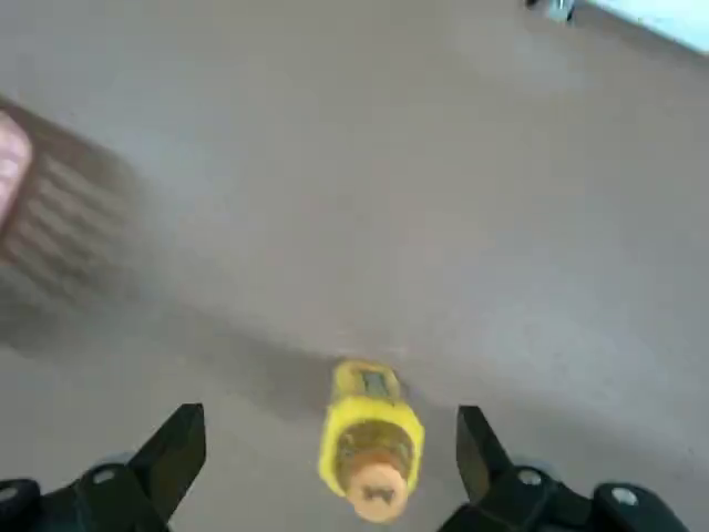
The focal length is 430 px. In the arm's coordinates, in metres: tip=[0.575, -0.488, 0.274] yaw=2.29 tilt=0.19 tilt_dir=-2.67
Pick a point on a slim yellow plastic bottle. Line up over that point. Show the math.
Slim yellow plastic bottle: pixel (372, 435)
Where the gripper would land: (340, 338)
Offset right in the picture ≈ 0.023 m
Offset up in the picture ≈ -0.055 m
Picture right, in the arm's axes = (cos(yaw), sin(yaw)) = (cos(2.29), sin(2.29)) = (-0.659, 0.752)
Picture up, in the arm's axes = (-sin(yaw), cos(yaw)) = (-0.752, -0.659)
Move = offset right × picture right + offset up × picture up = 0.023 × (-0.659, 0.752) + (-0.055) × (-0.752, -0.659) = (0.026, 0.054) m
Target = tip + move = (0.575, -0.488) + (0.026, 0.054) = (0.601, -0.434) m
Distance to move = √(0.026² + 0.054²) = 0.060 m
Lined up before moving (within 0.02 m)? 0.060 ≥ 0.02, so no
